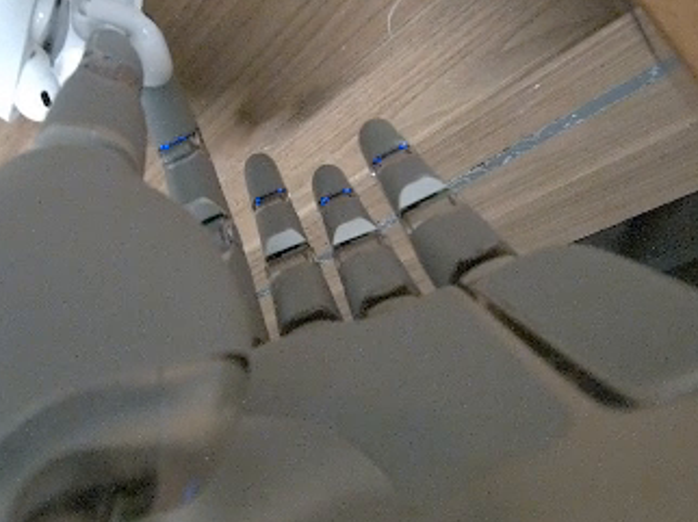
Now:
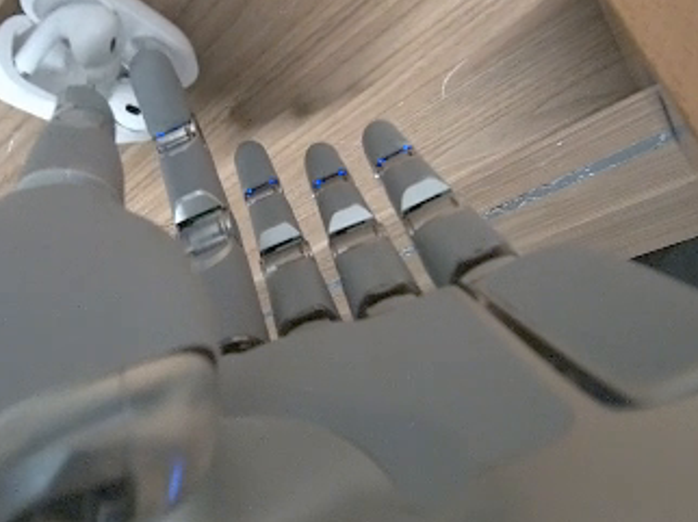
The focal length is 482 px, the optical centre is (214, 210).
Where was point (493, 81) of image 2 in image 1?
[446, 13]
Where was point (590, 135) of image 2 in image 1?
[571, 73]
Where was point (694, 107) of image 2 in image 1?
out of view
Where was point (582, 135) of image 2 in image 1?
[561, 74]
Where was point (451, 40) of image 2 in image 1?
out of view
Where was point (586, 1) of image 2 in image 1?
out of view
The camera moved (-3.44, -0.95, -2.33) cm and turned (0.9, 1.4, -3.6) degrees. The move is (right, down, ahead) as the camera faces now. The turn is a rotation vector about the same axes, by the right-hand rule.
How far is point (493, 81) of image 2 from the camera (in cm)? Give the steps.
In image 1: (446, 13)
Lens distortion: small, but non-square pixels can throw off triangulation
Depth by eye ≈ 21.7 cm
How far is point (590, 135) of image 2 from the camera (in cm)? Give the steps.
In image 1: (571, 73)
Lens distortion: small, but non-square pixels can throw off triangulation
Depth by eye ≈ 26.9 cm
